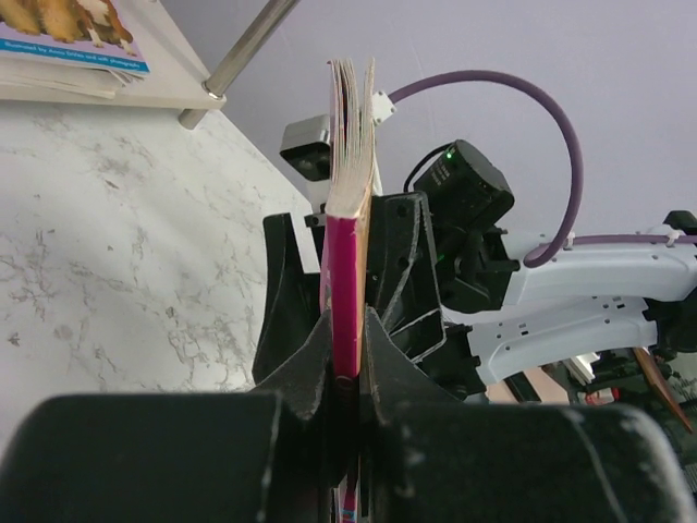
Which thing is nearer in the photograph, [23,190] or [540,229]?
[23,190]

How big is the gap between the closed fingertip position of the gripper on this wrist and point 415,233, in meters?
0.126

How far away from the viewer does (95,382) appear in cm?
33.4

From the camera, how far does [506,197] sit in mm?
333

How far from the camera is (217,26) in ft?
2.134

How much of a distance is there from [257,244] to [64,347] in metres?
0.272

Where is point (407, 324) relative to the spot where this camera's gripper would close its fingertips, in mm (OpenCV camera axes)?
(36, 20, 124)

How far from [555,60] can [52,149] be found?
64.4 cm

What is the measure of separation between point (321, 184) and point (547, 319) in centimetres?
31.3

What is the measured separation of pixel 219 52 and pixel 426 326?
1.972 feet

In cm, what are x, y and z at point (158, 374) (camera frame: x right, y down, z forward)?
(-17.4, 9.8, 37.6)

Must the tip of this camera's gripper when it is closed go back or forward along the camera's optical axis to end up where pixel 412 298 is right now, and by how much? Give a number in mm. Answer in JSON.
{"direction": "forward", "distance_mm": 129}

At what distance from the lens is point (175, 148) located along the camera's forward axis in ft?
1.785

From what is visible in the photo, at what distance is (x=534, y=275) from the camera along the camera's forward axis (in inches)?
15.24

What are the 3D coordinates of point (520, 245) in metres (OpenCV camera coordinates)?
(0.155, -0.016, 0.398)

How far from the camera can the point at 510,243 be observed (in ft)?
1.316

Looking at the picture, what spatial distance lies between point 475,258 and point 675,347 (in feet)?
0.809

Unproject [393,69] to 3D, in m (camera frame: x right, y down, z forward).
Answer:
(0.060, -0.296, 0.649)

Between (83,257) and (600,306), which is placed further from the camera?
(600,306)

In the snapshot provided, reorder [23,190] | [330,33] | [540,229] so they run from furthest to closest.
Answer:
[540,229] → [330,33] → [23,190]

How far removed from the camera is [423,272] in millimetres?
275

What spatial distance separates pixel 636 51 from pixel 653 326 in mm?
402

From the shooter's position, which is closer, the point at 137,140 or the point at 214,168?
the point at 137,140

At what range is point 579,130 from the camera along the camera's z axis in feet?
2.150

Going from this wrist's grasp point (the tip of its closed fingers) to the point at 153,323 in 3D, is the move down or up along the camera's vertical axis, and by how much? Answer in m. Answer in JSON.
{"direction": "down", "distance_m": 0.037}

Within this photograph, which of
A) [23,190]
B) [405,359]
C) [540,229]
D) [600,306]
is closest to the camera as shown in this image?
[405,359]

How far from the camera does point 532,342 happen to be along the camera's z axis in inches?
18.75
